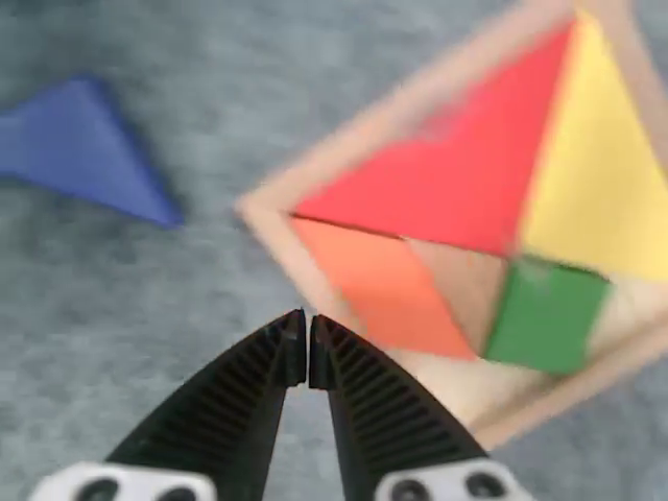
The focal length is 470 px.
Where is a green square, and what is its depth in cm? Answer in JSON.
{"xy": [543, 314], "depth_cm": 15.7}
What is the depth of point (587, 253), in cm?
15.2
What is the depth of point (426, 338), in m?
0.158
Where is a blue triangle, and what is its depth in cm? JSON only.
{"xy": [85, 151], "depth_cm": 13.3}
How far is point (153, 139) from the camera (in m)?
0.142
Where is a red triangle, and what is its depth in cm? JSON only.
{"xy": [449, 168], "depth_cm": 14.1}
